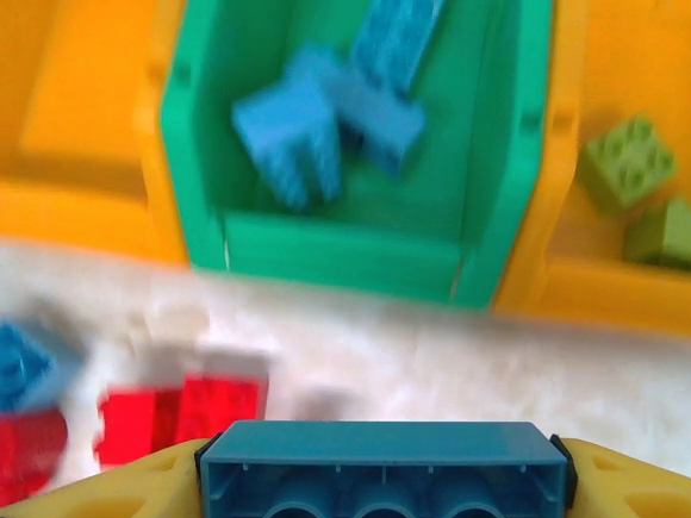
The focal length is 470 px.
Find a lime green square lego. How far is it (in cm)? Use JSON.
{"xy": [623, 166], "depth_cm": 20.4}
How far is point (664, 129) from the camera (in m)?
0.227
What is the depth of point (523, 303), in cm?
18.0
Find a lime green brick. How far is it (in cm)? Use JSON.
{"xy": [682, 237], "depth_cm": 18.9}
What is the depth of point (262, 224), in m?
0.176
